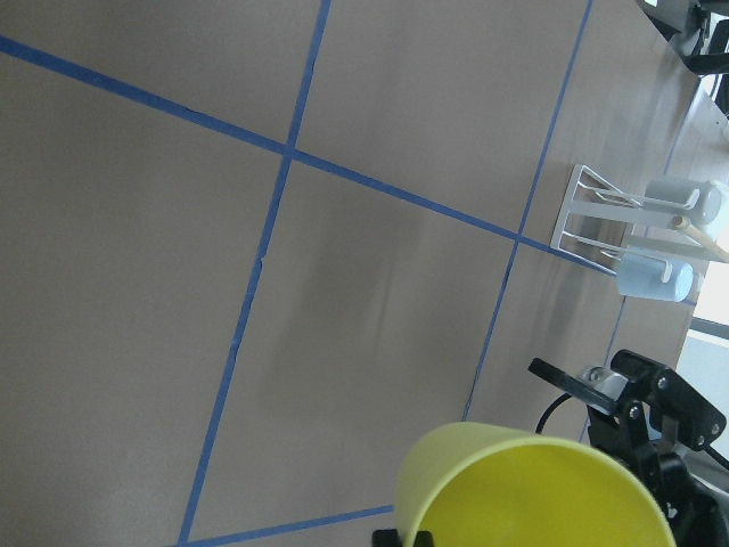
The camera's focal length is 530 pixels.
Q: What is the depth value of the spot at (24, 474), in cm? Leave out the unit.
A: 40.7
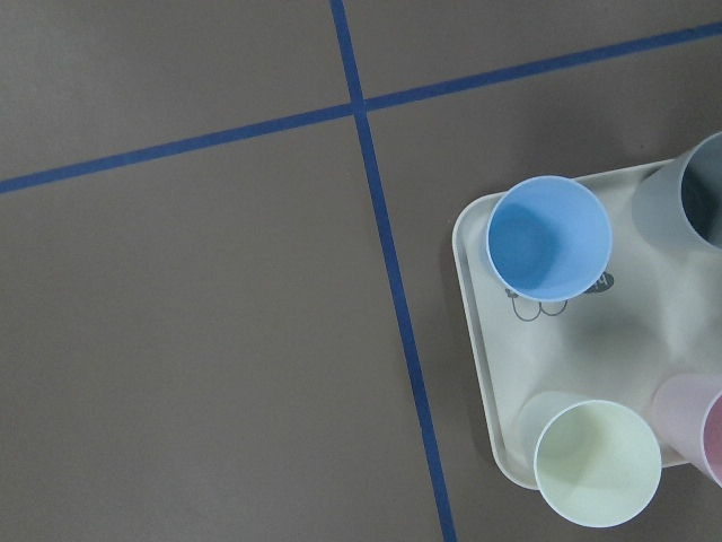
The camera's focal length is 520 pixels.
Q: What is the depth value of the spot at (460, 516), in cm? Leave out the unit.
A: 40.6
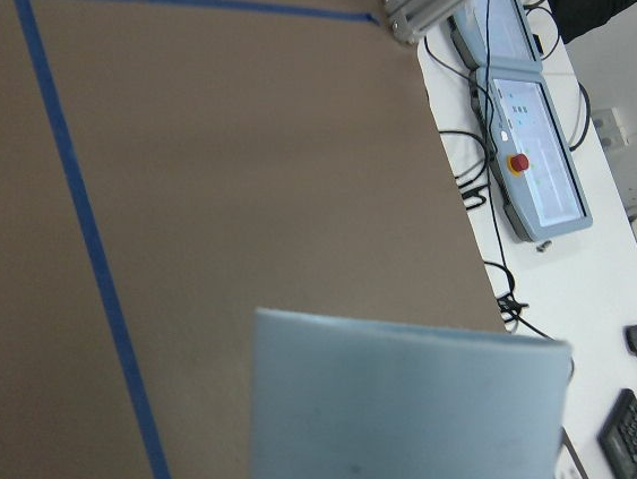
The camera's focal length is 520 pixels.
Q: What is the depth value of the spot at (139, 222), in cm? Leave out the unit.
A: 36.5
